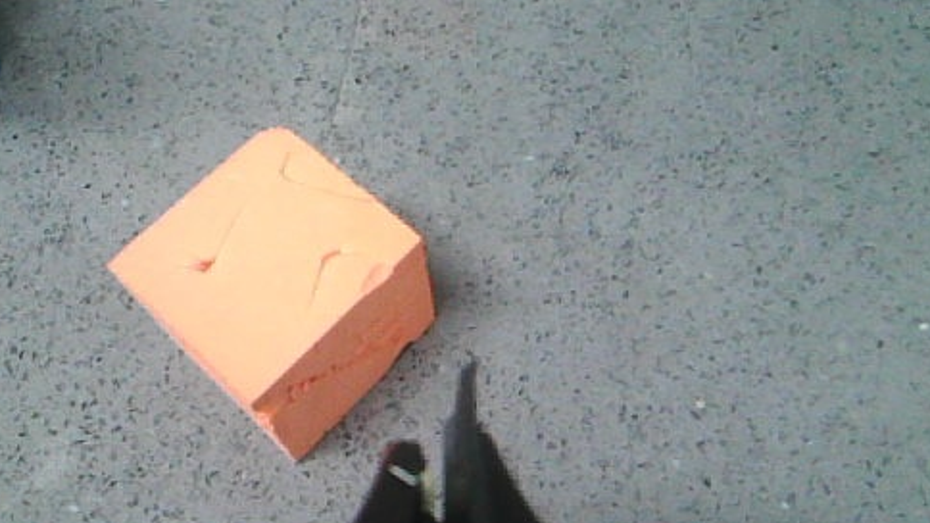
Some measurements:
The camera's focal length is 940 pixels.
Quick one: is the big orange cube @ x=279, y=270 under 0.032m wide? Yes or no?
no
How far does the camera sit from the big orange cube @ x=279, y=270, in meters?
0.251m
